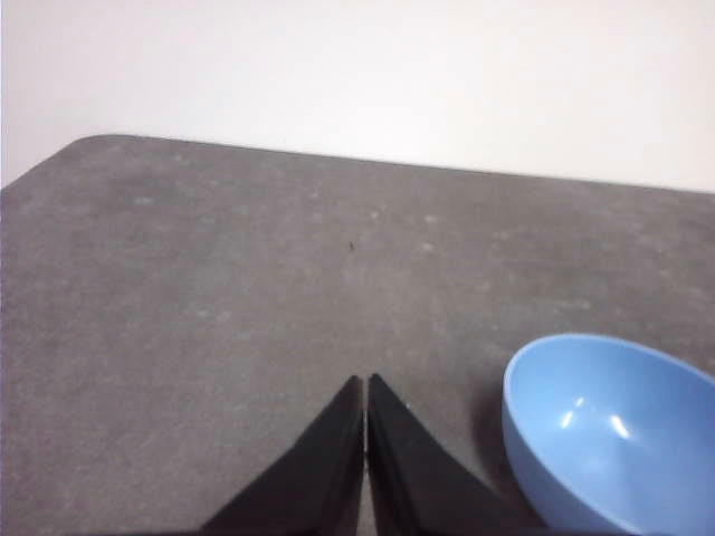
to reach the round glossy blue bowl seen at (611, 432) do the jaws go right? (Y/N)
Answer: Y
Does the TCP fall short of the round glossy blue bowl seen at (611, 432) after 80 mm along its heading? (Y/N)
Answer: Y
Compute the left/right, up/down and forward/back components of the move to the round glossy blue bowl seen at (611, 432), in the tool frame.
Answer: right by 141 mm; down by 121 mm; forward by 138 mm
